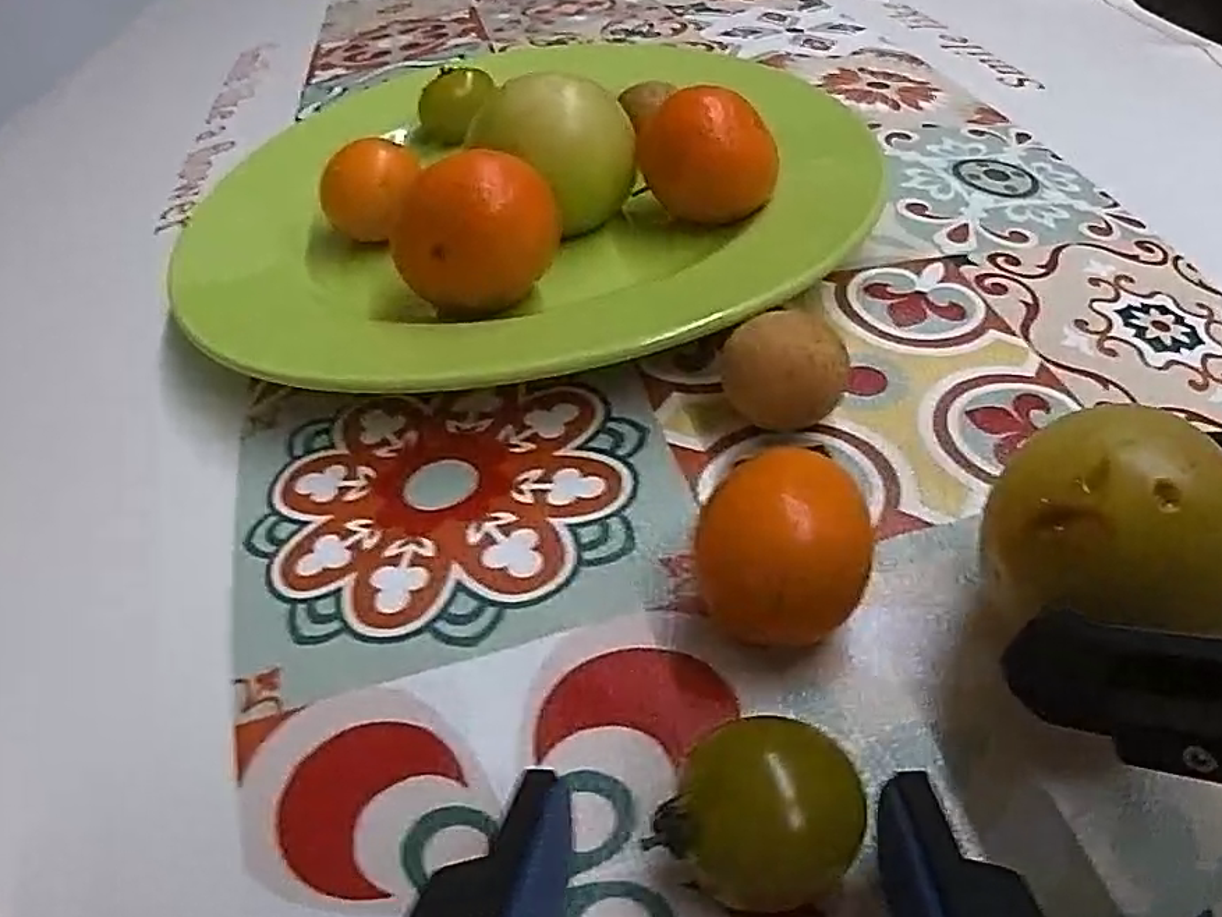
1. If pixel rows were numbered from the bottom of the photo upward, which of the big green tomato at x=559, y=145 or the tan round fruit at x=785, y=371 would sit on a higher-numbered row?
the big green tomato
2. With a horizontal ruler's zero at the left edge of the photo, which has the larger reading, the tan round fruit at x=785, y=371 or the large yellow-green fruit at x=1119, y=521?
the large yellow-green fruit
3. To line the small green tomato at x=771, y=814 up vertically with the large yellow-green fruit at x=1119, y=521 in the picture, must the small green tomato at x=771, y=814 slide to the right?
yes
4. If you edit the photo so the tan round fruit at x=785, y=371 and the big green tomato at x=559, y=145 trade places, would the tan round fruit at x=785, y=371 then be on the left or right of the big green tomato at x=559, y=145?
left
